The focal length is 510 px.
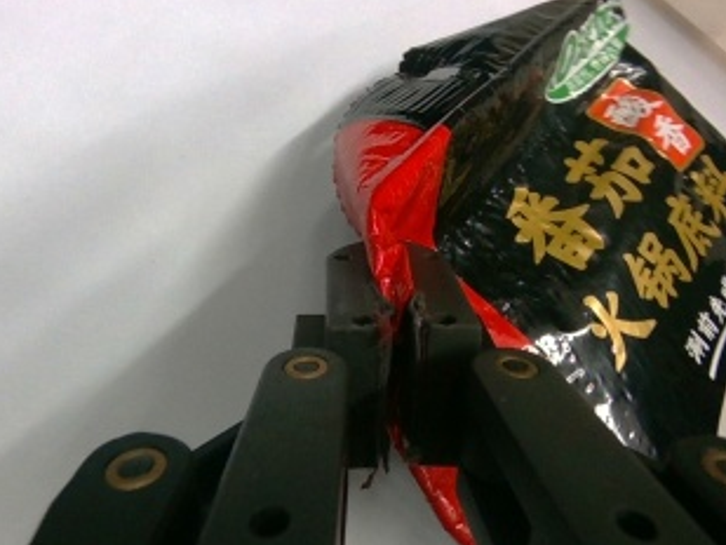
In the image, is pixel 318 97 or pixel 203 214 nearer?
pixel 203 214

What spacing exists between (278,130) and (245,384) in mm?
72

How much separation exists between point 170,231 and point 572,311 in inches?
3.79

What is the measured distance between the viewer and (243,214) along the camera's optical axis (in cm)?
13.6

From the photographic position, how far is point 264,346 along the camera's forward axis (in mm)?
127

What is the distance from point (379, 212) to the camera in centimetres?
8.6

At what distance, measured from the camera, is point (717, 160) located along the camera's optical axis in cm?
13.9

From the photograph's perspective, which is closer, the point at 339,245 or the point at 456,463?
the point at 456,463

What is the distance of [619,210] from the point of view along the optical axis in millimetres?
115

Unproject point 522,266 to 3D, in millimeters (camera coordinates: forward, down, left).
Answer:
(104, -1, -32)

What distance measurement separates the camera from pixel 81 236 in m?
0.123

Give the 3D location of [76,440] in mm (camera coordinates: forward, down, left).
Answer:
(110, 37, 64)

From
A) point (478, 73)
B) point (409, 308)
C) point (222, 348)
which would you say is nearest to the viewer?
point (409, 308)

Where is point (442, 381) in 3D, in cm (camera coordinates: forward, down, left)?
(7.7, 1.6, -1.2)

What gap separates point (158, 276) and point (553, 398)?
0.097 meters

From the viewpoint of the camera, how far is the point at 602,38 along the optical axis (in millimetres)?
135

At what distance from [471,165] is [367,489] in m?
0.080

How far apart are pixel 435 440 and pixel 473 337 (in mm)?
18

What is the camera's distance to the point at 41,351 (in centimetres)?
11.3

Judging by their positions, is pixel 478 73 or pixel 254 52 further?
pixel 254 52

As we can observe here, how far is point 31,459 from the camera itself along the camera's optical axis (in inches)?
4.19

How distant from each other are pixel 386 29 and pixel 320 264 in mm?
85

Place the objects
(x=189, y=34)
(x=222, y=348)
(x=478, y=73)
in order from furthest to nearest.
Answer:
(x=189, y=34) > (x=222, y=348) > (x=478, y=73)
